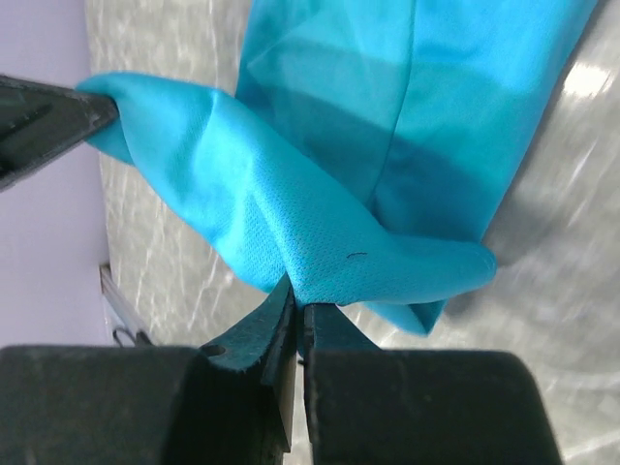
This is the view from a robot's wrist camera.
The point at (371,327): how much farther than the point at (553,75)? Report lengths in centimetres. Roughly is fine.
=> 12 cm
The point at (207,264): how much farther than the point at (333,321)? Report lengths in centimetres. Roughly is fine.
=> 35 cm
The point at (101,108): how much farther than the point at (326,426)? Report lengths in centimetres. Roughly is fine.
=> 21 cm
camera to the point at (39,232) distance pls
Report lengths in centimetres. Roughly is fine.
=> 67 cm
How far do you reckon the point at (326,426) is from the point at (39,232)? Report lengths in centimetres. Roughly is fine.
=> 81 cm
